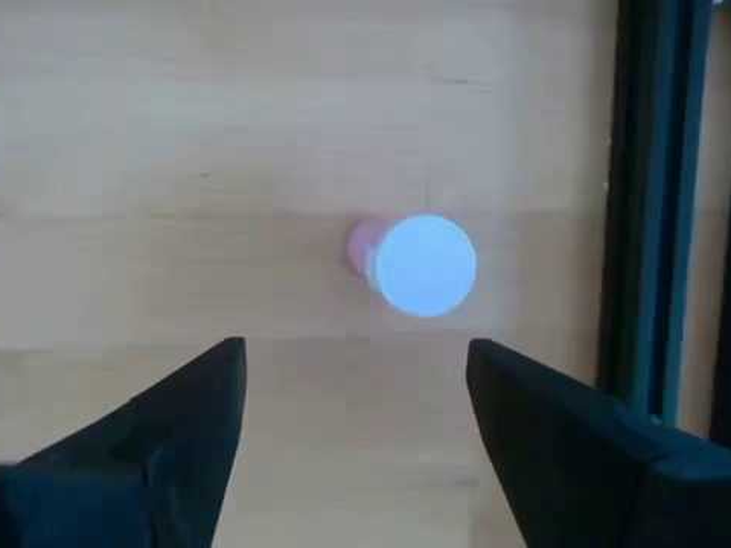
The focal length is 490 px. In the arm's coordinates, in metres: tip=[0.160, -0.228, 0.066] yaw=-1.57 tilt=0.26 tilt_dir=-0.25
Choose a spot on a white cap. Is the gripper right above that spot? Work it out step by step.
White cap: pixel (424, 256)
Spot straight below the gripper: (333, 295)
Offset right in the picture ≈ 0.018 m
Offset up in the picture ≈ 0.020 m
Picture right, in the arm's axes = (cos(yaw), sin(yaw)) = (cos(-1.57), sin(-1.57)) = (0.001, -1.000)
Picture up, in the arm's axes = (-sin(yaw), cos(yaw)) = (1.000, 0.001)
Move = offset right × picture right + offset up × picture up = 0.018 × (0.001, -1.000) + 0.020 × (1.000, 0.001) = (0.020, -0.018) m
Goal = tip + move = (0.160, -0.228) + (0.020, -0.018) = (0.180, -0.246) m
Distance to move = √(0.020² + (-0.018)²) = 0.027 m
Lined up (within 0.02 m)? 0.027 ≥ 0.02, so no
